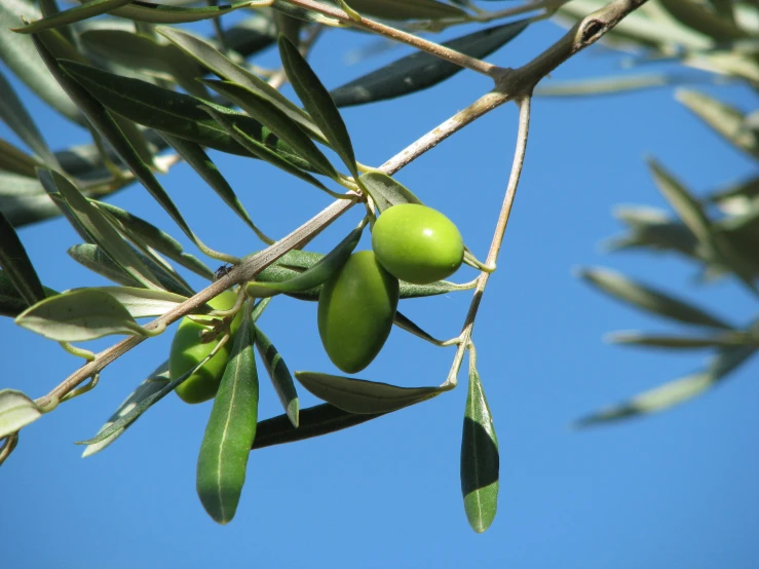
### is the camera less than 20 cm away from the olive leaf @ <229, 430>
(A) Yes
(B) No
B

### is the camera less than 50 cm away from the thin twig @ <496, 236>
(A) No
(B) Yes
B

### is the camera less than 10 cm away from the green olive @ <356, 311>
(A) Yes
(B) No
B

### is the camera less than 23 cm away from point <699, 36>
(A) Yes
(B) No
B

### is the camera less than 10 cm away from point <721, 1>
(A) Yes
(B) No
B

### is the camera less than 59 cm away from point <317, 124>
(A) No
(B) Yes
B

